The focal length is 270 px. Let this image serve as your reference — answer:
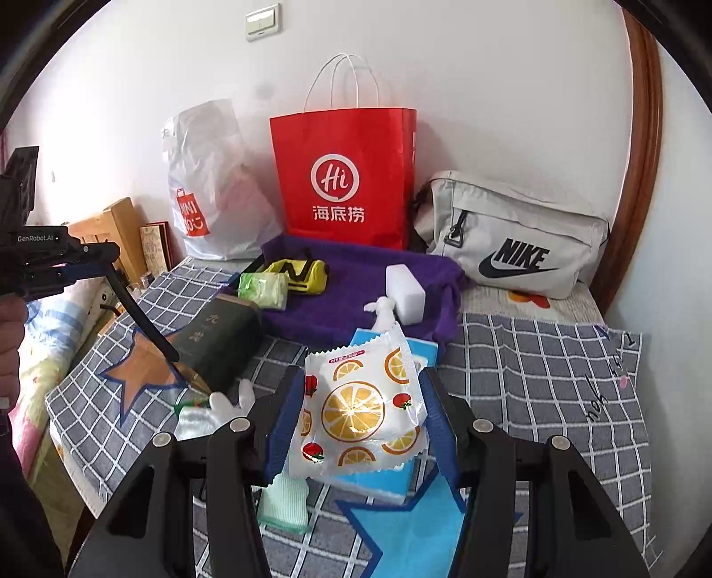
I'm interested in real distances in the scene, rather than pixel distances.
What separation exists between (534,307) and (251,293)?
453mm

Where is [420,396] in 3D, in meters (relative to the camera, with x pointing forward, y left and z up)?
(0.105, -0.024, -0.038)

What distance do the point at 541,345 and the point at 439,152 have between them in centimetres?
38.4

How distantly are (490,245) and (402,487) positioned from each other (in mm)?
362

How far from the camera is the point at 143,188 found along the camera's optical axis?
65.9 centimetres

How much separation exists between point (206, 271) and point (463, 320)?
19.07 inches

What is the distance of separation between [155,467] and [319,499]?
0.206 metres

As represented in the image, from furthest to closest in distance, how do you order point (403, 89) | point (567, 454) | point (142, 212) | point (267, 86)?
point (142, 212), point (267, 86), point (403, 89), point (567, 454)

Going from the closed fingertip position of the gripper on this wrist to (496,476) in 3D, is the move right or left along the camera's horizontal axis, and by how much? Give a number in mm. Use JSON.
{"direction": "right", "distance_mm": 32}

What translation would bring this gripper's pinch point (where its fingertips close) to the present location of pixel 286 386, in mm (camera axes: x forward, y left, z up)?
(-35, 29, 6)

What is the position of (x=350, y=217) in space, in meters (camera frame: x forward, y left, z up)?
(0.456, 0.020, 0.147)

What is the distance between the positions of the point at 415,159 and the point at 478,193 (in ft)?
0.529

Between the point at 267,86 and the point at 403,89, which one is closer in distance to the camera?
the point at 403,89

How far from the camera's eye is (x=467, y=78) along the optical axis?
1.125ft

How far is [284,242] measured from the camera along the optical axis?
1.672ft

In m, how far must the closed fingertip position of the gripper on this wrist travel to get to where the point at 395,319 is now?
0.242

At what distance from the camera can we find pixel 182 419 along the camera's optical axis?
0.236 metres

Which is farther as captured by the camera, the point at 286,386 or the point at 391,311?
the point at 391,311

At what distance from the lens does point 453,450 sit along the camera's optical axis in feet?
0.220

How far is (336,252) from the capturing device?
1.601 ft

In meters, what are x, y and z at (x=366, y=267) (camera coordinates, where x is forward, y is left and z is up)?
(0.473, -0.007, 0.060)

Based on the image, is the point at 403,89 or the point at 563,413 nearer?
the point at 563,413

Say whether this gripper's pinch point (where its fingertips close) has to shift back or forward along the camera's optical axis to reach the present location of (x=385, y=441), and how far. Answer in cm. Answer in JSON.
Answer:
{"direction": "back", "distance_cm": 3.0}

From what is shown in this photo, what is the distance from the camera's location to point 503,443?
0.208 feet

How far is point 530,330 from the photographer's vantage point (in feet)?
1.163

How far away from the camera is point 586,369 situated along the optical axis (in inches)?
11.33

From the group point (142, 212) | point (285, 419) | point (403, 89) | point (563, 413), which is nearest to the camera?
point (285, 419)
